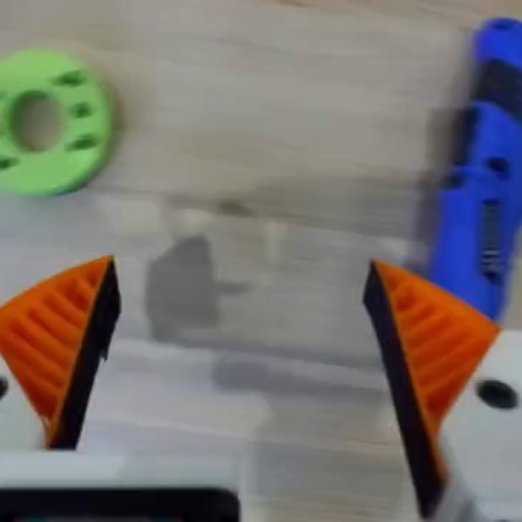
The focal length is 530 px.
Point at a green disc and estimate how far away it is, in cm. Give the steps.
Location: (38, 73)
Endpoints: (36, 50), (36, 195)
Size in the image = 195 - 50 = 145 px
Actual size ≈ 9.2 cm
Depth = focal length × actual size / size in the image = 530 × 9.2 / 145 = 33.6 cm
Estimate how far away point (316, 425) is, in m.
0.356
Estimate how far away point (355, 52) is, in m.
0.354
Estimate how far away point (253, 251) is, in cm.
35.4
